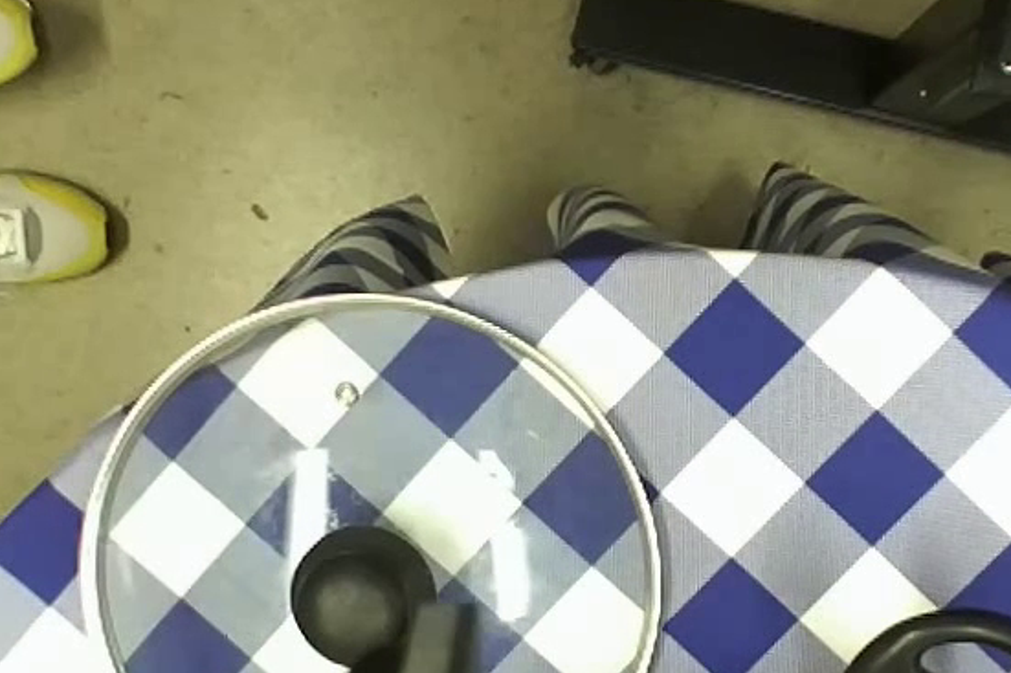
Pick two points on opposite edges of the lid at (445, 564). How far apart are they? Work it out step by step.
Actual size ≈ 25.3 cm
Edges: (84, 551), (658, 572)
Size in pixels = √((658 − 84)² + (572 − 551)²) = 574 px
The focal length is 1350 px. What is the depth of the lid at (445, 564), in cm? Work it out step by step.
Distance from the camera = focal length × actual size ÷ size in pixels = 1350 × 25.3 ÷ 574 = 59.5 cm
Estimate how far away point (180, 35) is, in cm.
127.4
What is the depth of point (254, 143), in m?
1.287
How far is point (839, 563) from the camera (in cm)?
57.1
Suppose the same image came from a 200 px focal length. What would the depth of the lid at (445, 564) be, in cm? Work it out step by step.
Distance from the camera = focal length × actual size ÷ size in pixels = 200 × 25.3 ÷ 574 = 8.8 cm
